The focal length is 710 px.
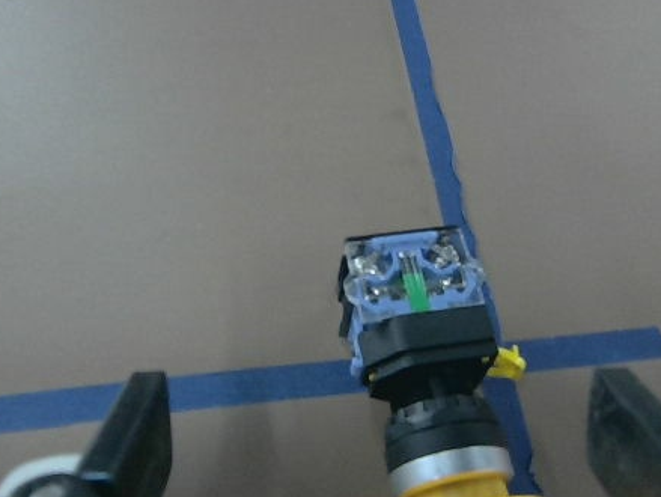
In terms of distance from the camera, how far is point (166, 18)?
24.9cm

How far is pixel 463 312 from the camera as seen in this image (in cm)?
17.4

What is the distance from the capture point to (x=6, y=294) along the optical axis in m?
0.194

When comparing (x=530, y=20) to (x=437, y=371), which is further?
(x=530, y=20)

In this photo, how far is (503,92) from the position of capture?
25.1cm

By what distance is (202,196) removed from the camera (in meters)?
0.216

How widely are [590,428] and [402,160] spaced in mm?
111

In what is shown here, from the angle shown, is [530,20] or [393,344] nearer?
[393,344]

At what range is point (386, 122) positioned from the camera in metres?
0.238

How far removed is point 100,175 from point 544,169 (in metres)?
0.144

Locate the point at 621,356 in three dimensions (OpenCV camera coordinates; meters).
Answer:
(0.085, 0.031, 0.207)

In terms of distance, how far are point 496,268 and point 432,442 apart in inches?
2.86

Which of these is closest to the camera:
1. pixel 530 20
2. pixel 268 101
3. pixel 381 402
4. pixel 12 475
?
pixel 12 475

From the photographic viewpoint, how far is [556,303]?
0.213 m

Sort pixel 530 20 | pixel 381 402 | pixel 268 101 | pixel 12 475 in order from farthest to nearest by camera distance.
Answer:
pixel 530 20, pixel 268 101, pixel 381 402, pixel 12 475

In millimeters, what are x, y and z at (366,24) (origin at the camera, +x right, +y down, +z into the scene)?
(13, -83, 259)

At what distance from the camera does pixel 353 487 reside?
0.596 feet

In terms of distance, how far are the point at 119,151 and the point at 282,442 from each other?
0.339ft

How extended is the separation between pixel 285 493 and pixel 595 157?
0.151 m

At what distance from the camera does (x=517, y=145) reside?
24.0cm

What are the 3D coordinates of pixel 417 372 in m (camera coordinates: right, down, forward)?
(0.021, 0.030, 0.170)

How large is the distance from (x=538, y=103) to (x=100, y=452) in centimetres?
19.4

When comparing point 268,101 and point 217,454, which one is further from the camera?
point 268,101
